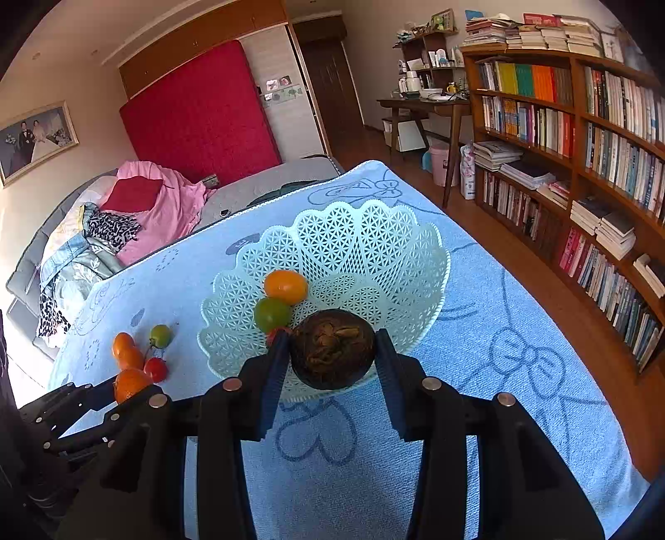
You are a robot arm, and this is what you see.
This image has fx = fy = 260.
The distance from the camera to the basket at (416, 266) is 0.7 ft.
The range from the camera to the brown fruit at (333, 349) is 0.3 ft.
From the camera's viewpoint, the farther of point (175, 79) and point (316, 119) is point (316, 119).
